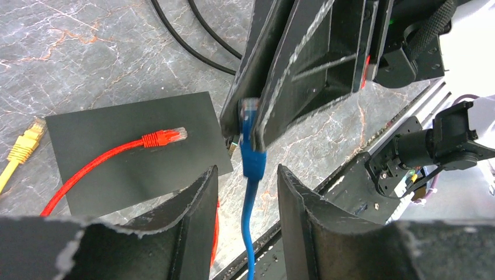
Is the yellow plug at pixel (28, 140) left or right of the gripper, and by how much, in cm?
19.5 cm to the left.

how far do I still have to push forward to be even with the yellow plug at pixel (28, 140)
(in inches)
2.4 in forward.

